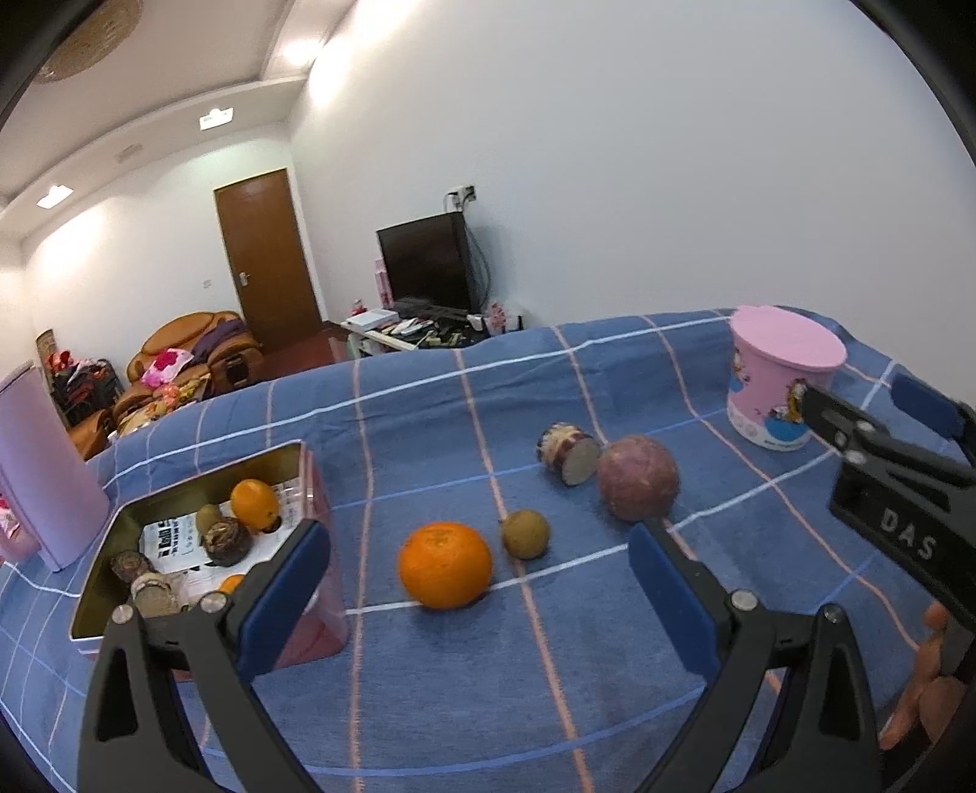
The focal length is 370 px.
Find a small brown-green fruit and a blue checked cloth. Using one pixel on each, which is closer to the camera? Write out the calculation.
Small brown-green fruit: at (526, 534), depth ≈ 18.2 cm
Blue checked cloth: at (463, 682), depth ≈ 13.5 cm
Comparison: 13.5 < 18.2
Closer: blue checked cloth
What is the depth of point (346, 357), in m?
3.13
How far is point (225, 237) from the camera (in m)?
3.00
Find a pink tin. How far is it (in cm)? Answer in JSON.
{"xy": [182, 524], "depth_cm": 23.4}
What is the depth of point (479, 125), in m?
1.18
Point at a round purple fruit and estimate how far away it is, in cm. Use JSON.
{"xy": [638, 486], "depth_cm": 17.8}
